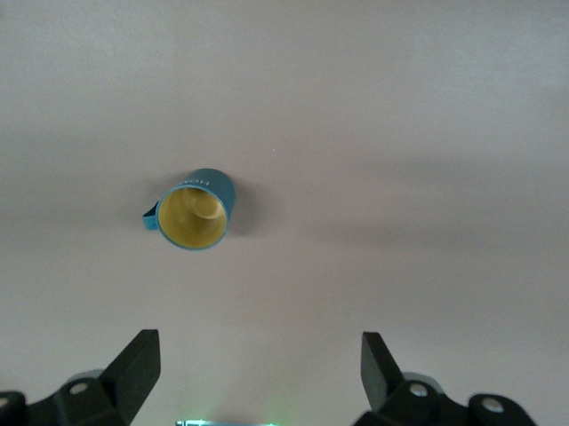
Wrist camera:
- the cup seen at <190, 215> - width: 11.4 centimetres.
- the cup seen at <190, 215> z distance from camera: 48.4 centimetres.
